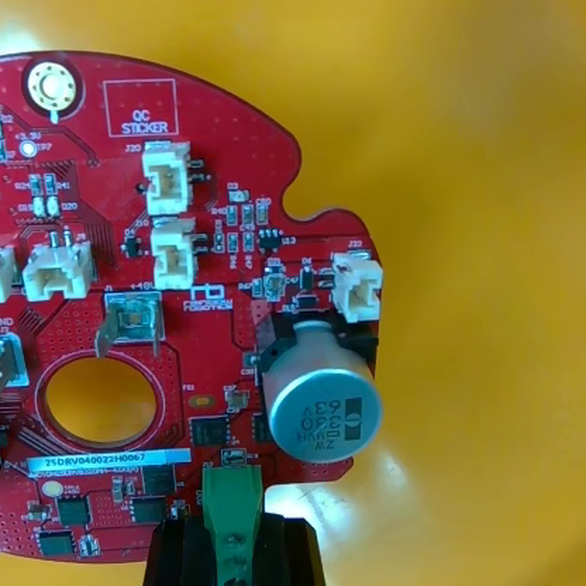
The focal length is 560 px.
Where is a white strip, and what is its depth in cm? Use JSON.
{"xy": [79, 464], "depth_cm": 10.3}
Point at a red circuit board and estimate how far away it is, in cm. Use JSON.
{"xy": [96, 157], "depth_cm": 8.2}
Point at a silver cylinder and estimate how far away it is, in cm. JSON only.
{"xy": [319, 376], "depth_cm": 8.2}
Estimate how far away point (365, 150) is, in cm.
11.2
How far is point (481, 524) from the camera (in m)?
0.14
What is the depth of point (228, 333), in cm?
9.5
